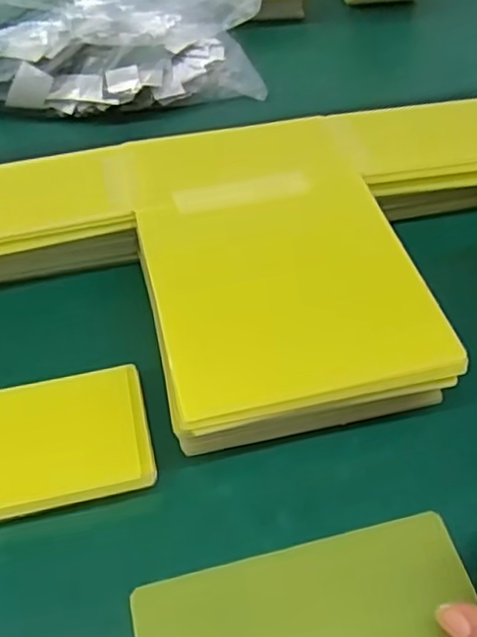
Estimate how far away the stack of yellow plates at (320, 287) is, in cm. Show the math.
Endpoints: (264, 125), (327, 427)
Actual size ≈ 17.0 cm
Apparent size = √((327 - 264)² + (427 - 125)²) = 309 px
Focal length ≈ 650 px
Depth = focal length · actual size / apparent size = 650 · 17.0 / 309 = 35.8 cm
